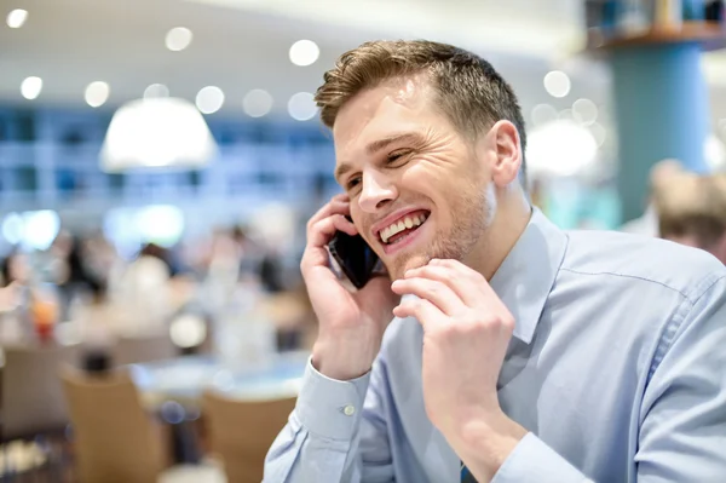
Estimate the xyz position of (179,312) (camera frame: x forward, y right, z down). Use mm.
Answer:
(6160, -1501, 585)

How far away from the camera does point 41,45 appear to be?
2.77 meters

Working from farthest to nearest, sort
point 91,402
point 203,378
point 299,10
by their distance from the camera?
point 299,10, point 203,378, point 91,402

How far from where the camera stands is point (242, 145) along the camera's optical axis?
1412cm

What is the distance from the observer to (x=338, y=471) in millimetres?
1209

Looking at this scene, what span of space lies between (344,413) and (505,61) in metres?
8.85

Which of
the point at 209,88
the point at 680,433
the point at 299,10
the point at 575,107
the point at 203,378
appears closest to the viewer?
the point at 680,433

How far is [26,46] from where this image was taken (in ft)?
7.56

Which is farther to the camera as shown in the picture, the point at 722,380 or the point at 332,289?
the point at 332,289

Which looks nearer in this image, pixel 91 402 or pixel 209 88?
pixel 91 402

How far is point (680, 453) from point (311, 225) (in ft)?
2.62

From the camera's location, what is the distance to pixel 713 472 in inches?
35.8

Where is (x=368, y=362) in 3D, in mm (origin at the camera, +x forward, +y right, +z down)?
(1282, 9, 206)

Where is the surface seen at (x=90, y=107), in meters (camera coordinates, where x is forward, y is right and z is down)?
(11.45, -4.15, -2.04)

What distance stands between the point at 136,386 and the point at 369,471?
2153 mm

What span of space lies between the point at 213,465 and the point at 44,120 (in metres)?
9.22

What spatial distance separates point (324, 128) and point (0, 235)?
10.7 m

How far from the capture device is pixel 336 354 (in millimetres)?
1267

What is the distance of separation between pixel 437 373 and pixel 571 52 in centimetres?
402

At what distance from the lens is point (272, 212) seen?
13898 mm

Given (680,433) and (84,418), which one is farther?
(84,418)

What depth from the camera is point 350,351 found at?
1268 mm

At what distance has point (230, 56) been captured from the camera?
26.8 ft
